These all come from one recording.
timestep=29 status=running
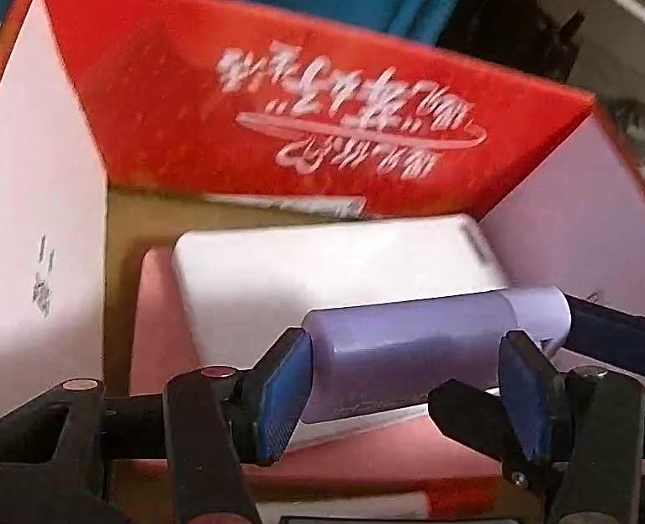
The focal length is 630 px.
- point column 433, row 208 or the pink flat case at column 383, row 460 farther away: point column 433, row 208
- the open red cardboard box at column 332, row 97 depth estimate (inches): 12
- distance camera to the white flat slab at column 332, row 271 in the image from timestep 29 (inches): 12
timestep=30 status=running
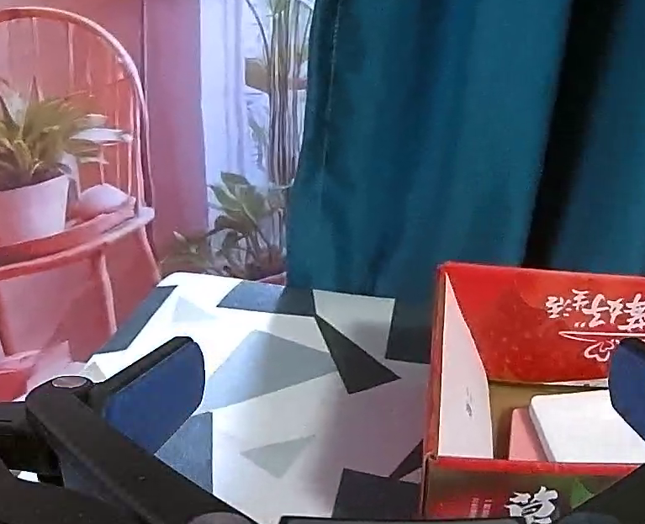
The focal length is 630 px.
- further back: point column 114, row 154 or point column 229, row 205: point column 229, row 205
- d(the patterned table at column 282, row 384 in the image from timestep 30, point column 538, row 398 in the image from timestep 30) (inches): 9
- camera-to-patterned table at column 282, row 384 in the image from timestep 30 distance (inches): 23
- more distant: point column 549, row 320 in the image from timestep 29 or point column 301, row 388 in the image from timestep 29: point column 549, row 320 in the image from timestep 29
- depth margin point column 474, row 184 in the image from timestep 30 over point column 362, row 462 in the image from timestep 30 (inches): 5
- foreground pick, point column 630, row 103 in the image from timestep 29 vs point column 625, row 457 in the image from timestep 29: point column 625, row 457 in the image from timestep 29
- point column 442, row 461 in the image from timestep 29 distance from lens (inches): 11
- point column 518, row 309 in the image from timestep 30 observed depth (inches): 20
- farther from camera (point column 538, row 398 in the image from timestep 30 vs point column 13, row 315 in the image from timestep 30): point column 13, row 315 in the image from timestep 30
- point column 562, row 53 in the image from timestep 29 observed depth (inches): 35
